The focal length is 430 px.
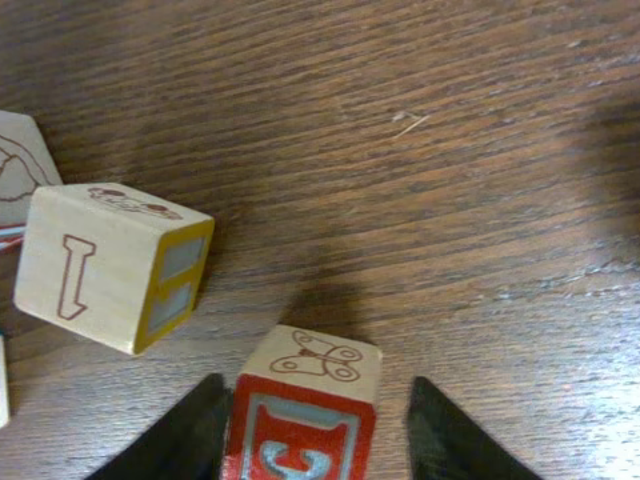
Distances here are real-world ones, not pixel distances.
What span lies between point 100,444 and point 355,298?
0.10m

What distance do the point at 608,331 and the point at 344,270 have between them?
68 millimetres

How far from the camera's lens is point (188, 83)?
11.7 centimetres

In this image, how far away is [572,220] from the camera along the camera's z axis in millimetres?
106

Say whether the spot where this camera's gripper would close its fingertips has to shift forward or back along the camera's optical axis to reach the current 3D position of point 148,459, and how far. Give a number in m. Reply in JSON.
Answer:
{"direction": "back", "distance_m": 0.036}

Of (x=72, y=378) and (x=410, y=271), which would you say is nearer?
(x=410, y=271)

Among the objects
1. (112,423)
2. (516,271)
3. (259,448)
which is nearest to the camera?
(259,448)

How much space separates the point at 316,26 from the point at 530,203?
7.0 cm

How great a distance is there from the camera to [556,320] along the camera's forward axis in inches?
4.33

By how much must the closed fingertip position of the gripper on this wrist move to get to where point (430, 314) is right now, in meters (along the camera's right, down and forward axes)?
(0.030, -0.015, 0.020)

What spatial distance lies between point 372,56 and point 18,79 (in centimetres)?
10.3

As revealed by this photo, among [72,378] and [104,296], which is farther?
[72,378]

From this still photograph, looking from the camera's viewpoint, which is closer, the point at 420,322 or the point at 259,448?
the point at 259,448

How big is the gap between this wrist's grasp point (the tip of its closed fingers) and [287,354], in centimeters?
1.2

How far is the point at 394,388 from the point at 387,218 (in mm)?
47

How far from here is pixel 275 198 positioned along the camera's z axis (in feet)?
0.38

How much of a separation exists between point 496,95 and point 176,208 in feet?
0.28

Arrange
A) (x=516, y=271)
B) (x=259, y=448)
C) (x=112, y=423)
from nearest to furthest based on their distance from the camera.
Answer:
1. (x=259, y=448)
2. (x=516, y=271)
3. (x=112, y=423)

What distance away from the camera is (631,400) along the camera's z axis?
0.11 m

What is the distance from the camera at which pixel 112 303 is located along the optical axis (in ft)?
0.31

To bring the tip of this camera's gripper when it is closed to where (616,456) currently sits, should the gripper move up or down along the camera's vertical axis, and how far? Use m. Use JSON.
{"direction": "down", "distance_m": 0.022}

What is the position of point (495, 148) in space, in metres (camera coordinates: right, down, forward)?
(0.043, -0.023, 0.107)

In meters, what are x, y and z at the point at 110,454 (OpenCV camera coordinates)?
(-0.067, 0.068, 0.136)

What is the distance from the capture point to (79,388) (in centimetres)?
13.5

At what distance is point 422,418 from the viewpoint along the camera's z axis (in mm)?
81

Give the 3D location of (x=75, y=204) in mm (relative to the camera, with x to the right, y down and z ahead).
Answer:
(-53, -8, 92)

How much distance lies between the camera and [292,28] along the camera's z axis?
111 millimetres
